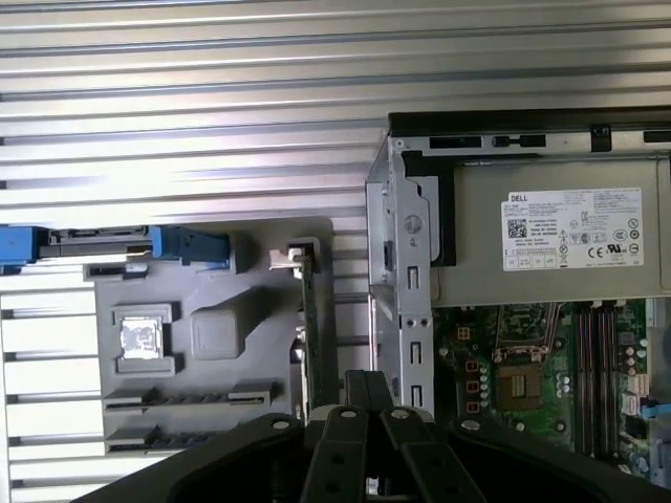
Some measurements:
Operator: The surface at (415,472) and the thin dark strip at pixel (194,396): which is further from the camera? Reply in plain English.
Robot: The thin dark strip at pixel (194,396) is more distant.
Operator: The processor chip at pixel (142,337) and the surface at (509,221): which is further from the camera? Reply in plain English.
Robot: The processor chip at pixel (142,337) is more distant.
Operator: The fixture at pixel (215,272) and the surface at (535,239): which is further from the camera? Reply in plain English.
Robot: The fixture at pixel (215,272) is more distant.
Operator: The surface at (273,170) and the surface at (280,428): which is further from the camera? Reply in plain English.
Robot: The surface at (273,170) is more distant.
